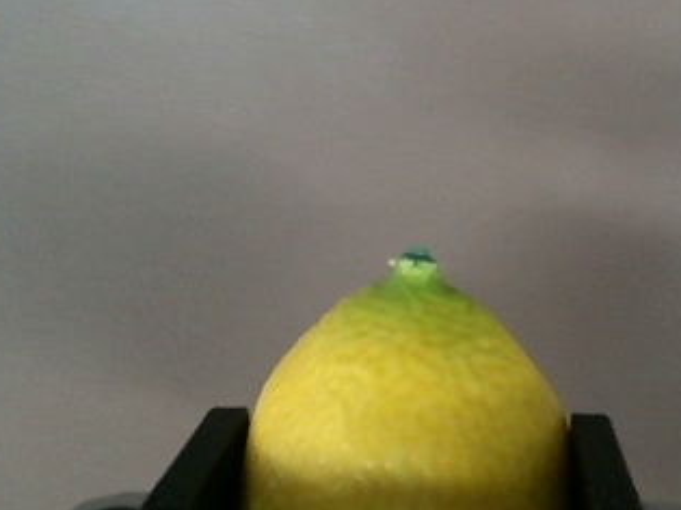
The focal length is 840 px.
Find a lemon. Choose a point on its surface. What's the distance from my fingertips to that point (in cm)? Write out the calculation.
Where the fingertips would meet: pixel (408, 474), depth ≈ 16.4 cm
Lemon: pixel (403, 493), depth ≈ 12.5 cm
Ahead = object depth - fingertip depth = 12.5 - 16.4 = -3.9 cm
Right of the fingertips ≈ 0.2 cm
Down from the fingertips ≈ -1.2 cm
Distance = sqrt(ahead^2 + right^2 + down^2) = sqrt((-3.9)^2 + 0.2^2 + (-1.2)^2) = 4.1 cm
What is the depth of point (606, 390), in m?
0.295
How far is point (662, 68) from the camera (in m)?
0.279
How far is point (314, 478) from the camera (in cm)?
12.8
